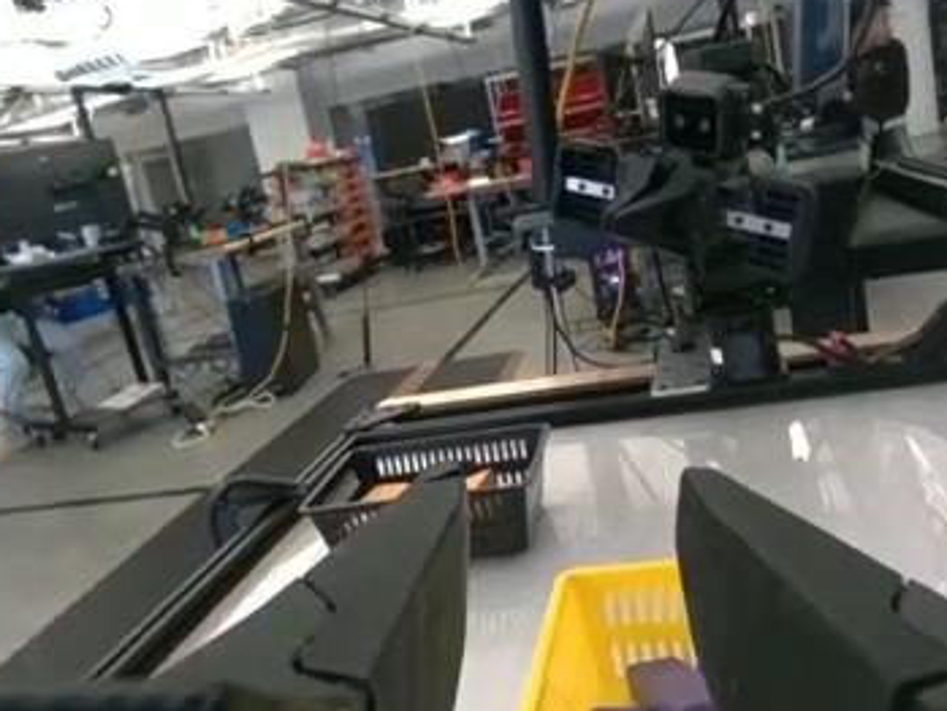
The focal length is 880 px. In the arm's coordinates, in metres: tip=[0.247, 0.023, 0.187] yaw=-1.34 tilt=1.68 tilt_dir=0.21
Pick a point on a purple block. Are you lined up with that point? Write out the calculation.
Purple block: at (671, 696)
Going straight down, the gripper lands: below the picture
Offset right in the picture ≈ 0.022 m
Offset up in the picture ≈ 0.210 m
Picture right, in the arm's axes = (cos(yaw), sin(yaw)) = (cos(-1.34), sin(-1.34)) = (0.229, -0.973)
Picture up, in the arm's axes = (-sin(yaw), cos(yaw)) = (0.973, 0.229)
Move = offset right · picture right + offset up · picture up = 0.022 · (0.229, -0.973) + 0.210 · (0.973, 0.229) = (0.209, 0.027) m
Goal = tip + move = (0.247, 0.023) + (0.209, 0.027) = (0.456, 0.050) m
Distance to move = √(0.209² + 0.027²) = 0.211 m
Lined up (within 0.02 m)? 0.211 ≥ 0.02, so no
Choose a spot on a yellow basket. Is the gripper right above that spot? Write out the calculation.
Yellow basket: at (617, 611)
Going straight down, the gripper lands: below the picture
Offset right in the picture ≈ 0.008 m
Offset up in the picture ≈ 0.285 m
Picture right, in the arm's axes = (cos(yaw), sin(yaw)) = (cos(-1.34), sin(-1.34)) = (0.229, -0.973)
Picture up, in the arm's axes = (-sin(yaw), cos(yaw)) = (0.973, 0.229)
Move = offset right · picture right + offset up · picture up = 0.008 · (0.229, -0.973) + 0.285 · (0.973, 0.229) = (0.279, 0.057) m
Goal = tip + move = (0.247, 0.023) + (0.279, 0.057) = (0.526, 0.080) m
Distance to move = √(0.279² + 0.057²) = 0.285 m
Lined up (within 0.02 m)? 0.285 ≥ 0.02, so no
